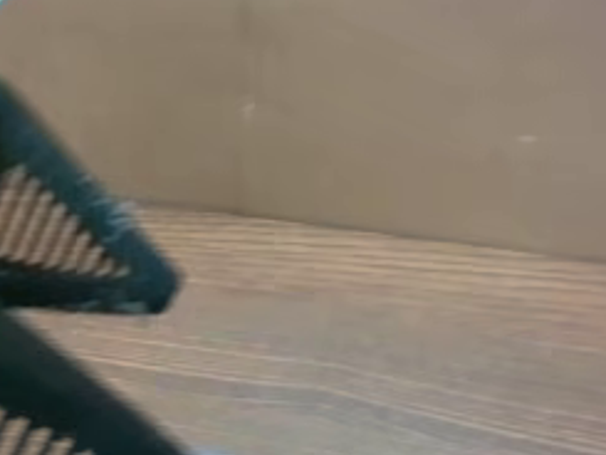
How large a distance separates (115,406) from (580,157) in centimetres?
51.4

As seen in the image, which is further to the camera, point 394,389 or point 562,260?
point 562,260

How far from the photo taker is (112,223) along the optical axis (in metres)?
0.217

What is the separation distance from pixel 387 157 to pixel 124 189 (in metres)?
0.220

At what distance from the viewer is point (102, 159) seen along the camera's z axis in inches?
25.81

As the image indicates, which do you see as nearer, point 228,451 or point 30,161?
point 30,161

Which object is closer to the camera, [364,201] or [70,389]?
[70,389]

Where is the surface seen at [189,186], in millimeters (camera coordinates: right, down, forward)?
(-95, -34, 667)

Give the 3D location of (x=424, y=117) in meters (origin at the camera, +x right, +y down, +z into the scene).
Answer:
(0.080, -0.075, 0.590)

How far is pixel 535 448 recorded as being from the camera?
0.555m

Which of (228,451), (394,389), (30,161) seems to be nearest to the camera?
(30,161)

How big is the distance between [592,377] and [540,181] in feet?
0.464

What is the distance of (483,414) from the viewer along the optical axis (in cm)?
57.0

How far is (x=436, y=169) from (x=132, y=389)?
0.275 metres

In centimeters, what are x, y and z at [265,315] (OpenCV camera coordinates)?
(-2.9, 6.7, 61.5)

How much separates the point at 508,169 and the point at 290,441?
0.249 metres

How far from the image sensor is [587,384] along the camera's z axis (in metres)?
0.590

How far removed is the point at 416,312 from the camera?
0.624m

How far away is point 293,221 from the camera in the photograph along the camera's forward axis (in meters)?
0.680

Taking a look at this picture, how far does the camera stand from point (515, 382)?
58.8 centimetres

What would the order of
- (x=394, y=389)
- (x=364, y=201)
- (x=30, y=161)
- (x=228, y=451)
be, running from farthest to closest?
(x=364, y=201) > (x=394, y=389) > (x=228, y=451) > (x=30, y=161)

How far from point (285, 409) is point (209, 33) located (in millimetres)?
265

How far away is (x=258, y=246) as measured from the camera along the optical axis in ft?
2.166
